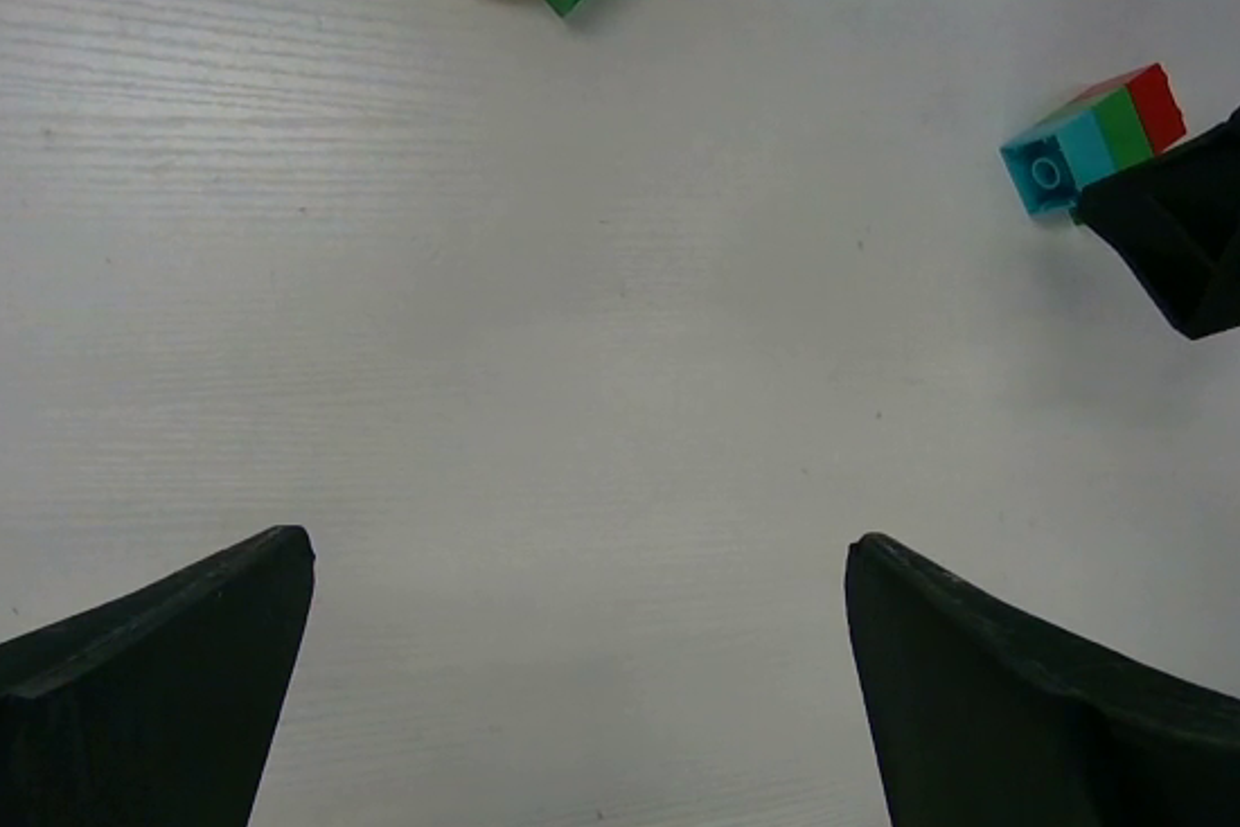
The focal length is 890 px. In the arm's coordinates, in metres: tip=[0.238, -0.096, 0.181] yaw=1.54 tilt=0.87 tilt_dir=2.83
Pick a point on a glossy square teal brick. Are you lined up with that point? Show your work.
Glossy square teal brick: at (1056, 158)
Where the gripper would land if it went straight down: (442, 469)
Error right in the image ≈ 0.234 m
Error up in the image ≈ 0.119 m
Image right, in the arm's axes = (cos(yaw), sin(yaw)) = (cos(1.54), sin(1.54)) = (0.031, 1.000)
Image up, in the arm's axes = (-sin(yaw), cos(yaw)) = (-1.000, 0.031)
Move = error right × image right + error up × image up = 0.234 × (0.031, 1.000) + 0.119 × (-1.000, 0.031) = (-0.112, 0.238) m
Goal = tip + move = (0.238, -0.096) + (-0.112, 0.238) = (0.126, 0.142) m
Distance to move = √((-0.112)² + 0.238²) = 0.263 m
Lined up (within 0.02 m)? 0.263 ≥ 0.02, so no
